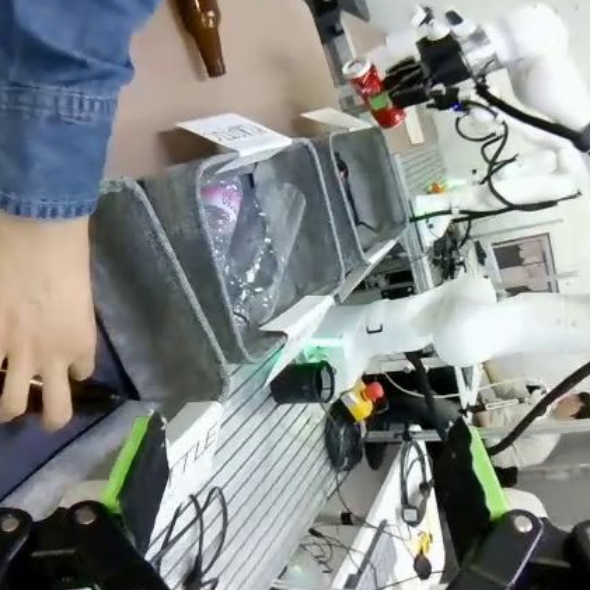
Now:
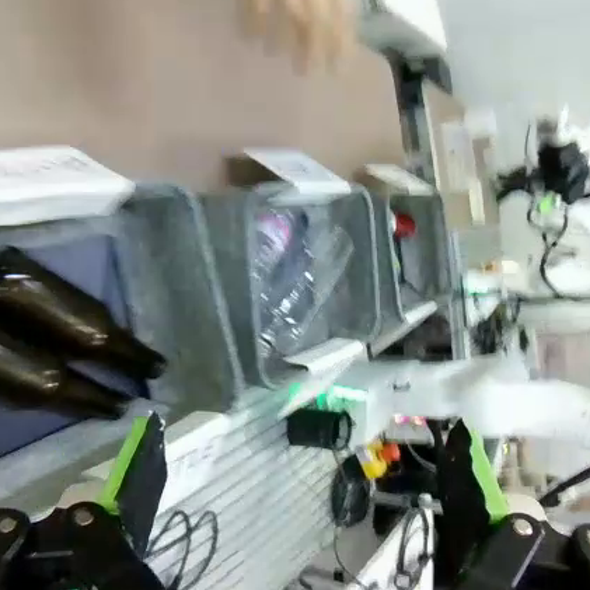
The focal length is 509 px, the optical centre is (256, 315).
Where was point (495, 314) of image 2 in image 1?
[448, 233]
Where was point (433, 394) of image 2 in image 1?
[407, 330]
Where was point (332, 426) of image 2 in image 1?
[315, 378]
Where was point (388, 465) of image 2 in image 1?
[374, 403]
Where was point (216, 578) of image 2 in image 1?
[235, 548]
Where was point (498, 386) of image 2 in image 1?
[469, 312]
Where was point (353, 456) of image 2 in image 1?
[339, 401]
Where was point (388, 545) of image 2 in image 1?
[390, 484]
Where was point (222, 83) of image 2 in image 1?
[144, 59]
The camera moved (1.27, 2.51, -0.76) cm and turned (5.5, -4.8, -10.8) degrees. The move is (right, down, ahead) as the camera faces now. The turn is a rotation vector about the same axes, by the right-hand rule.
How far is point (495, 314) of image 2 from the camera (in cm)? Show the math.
Same point in image 1: (448, 233)
Lens distortion: too large to triangulate
Depth: about 186.3 cm
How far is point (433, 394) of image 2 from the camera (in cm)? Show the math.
Same point in image 1: (407, 330)
Lens distortion: too large to triangulate
Depth: about 87.8 cm
